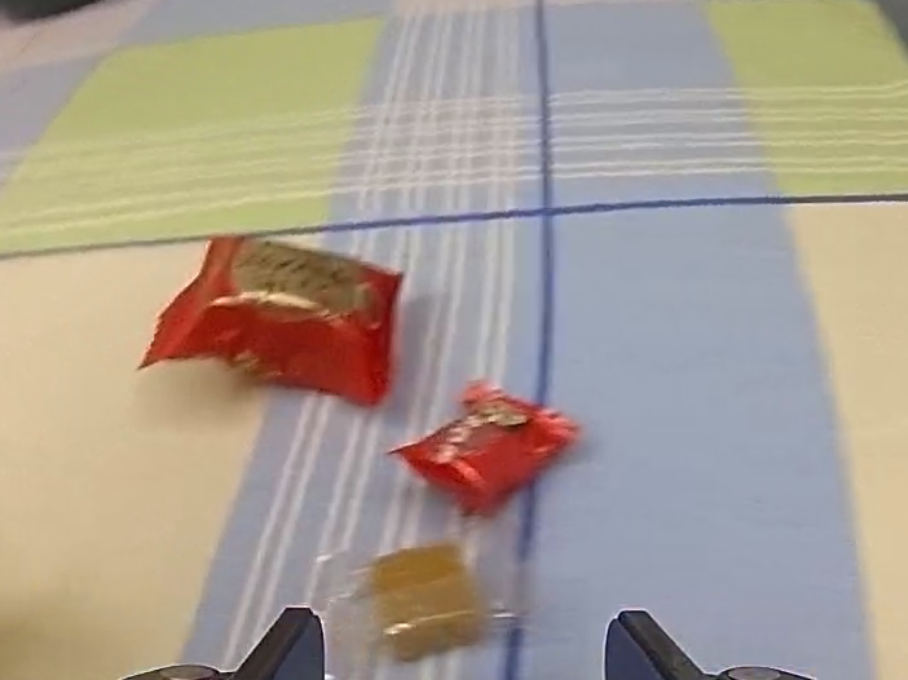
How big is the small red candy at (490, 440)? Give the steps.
Physical size ≈ 2.9 cm
Edges: (438, 487), (531, 404)
Apparent size = sqrt((531 - 438)^2 + (487 - 404)^2) = 125 px
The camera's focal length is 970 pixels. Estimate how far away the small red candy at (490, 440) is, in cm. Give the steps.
Depth = focal length * physical size / apparent size = 970 * 2.9 / 125 = 22.5 cm
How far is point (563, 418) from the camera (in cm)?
23.1
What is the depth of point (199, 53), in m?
0.437
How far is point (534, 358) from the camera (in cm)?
26.0
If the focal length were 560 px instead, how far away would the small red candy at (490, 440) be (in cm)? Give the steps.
Depth = focal length * physical size / apparent size = 560 * 2.9 / 125 = 13.0 cm
